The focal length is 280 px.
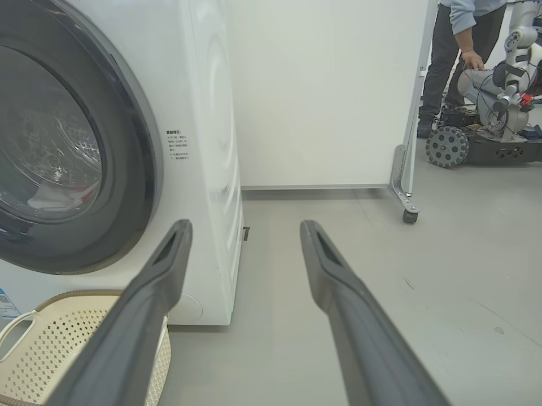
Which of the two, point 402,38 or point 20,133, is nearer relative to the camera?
point 20,133

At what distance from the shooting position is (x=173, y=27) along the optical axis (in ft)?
1.144

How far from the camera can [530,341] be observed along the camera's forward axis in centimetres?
63.4

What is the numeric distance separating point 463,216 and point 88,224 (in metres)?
1.203

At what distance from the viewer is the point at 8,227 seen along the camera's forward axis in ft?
1.472

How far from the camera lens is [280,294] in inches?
29.53

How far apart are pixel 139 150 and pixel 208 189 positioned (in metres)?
0.126

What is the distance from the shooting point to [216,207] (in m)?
0.508

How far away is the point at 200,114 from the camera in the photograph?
1.346 ft

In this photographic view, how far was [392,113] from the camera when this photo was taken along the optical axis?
3.341 ft

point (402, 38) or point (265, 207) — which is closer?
point (402, 38)

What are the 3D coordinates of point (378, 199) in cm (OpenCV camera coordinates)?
(43.3, -1.2, 121.8)

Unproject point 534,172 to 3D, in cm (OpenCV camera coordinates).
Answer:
(123.1, -13.9, 144.5)

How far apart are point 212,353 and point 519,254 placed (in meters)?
0.941

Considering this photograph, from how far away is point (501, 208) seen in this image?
1144 mm

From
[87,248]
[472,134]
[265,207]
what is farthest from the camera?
[472,134]

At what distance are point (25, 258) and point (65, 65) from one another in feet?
1.175

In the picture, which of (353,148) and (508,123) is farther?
(508,123)

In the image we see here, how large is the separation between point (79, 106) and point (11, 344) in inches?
25.24

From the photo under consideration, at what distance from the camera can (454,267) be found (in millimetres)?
855

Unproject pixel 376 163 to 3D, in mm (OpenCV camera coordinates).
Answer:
(387, -147, 1117)

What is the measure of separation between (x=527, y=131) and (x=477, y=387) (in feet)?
4.561

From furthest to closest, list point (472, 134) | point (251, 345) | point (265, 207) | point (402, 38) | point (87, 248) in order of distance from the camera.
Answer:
point (472, 134) > point (265, 207) > point (402, 38) > point (251, 345) > point (87, 248)
